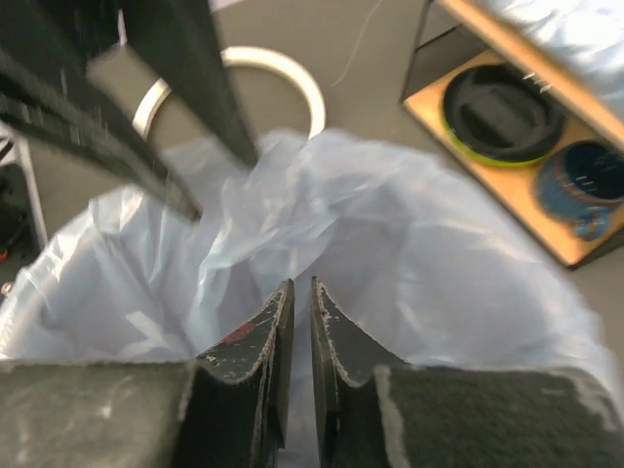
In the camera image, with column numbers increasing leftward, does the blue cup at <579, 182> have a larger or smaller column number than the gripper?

smaller

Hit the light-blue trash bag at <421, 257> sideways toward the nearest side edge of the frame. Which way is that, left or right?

right

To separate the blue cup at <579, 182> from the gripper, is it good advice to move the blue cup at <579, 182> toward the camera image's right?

yes

